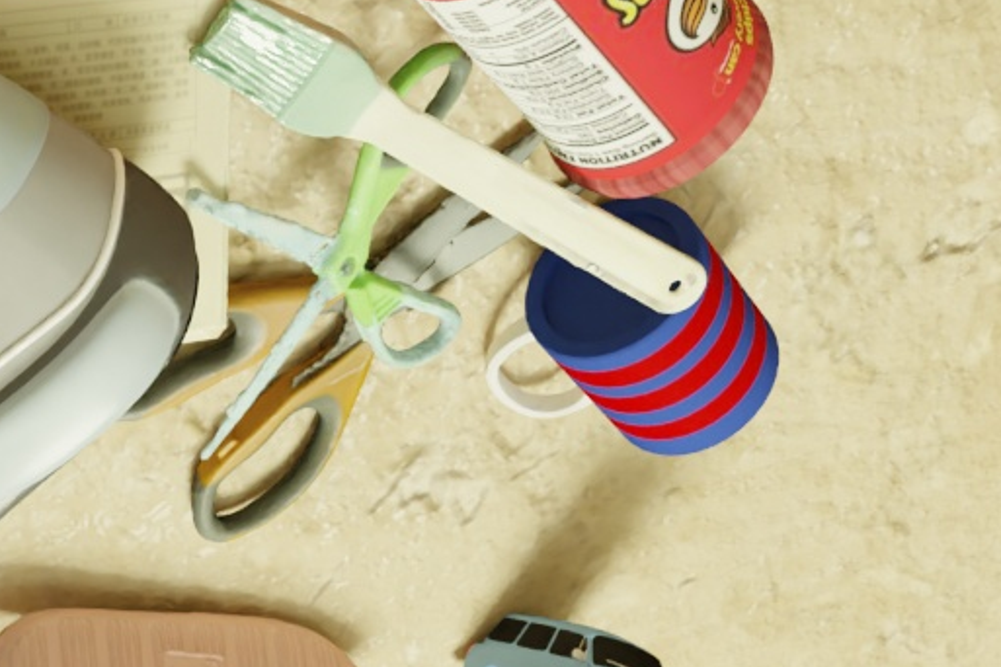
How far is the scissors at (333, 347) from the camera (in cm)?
69.8
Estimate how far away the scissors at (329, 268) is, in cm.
63.0
